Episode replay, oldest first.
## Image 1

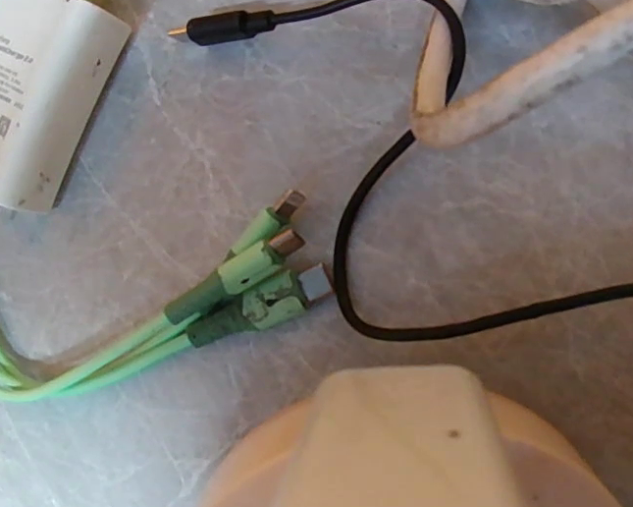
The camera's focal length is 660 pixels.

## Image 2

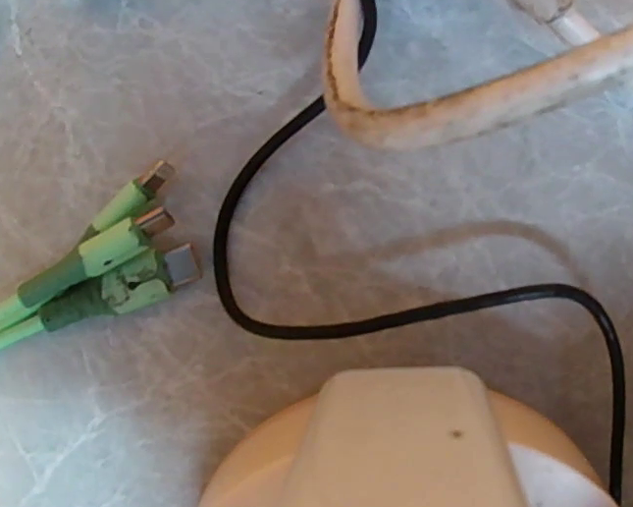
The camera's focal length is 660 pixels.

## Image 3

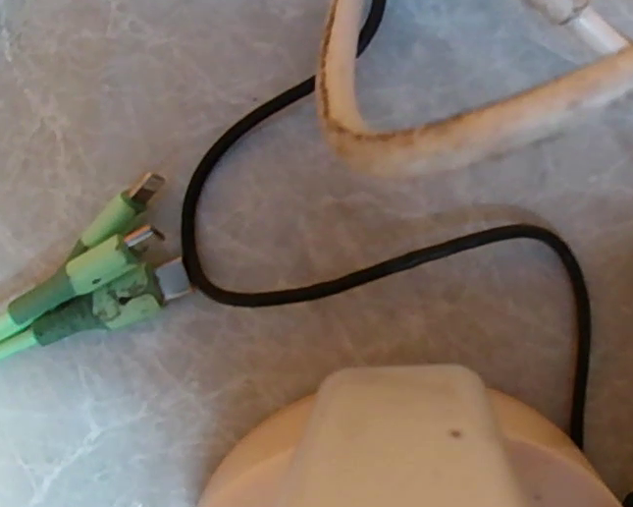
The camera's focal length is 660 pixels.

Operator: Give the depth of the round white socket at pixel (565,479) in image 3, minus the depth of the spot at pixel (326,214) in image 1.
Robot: -2.1 inches.
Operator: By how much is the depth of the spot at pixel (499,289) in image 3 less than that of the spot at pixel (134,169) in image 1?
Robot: 1.5 inches.
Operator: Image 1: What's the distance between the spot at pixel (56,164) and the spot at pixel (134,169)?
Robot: 0.9 inches.
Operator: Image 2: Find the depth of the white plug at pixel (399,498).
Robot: 2.3 inches.
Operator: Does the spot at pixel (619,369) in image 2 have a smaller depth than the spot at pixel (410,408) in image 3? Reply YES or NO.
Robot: NO.
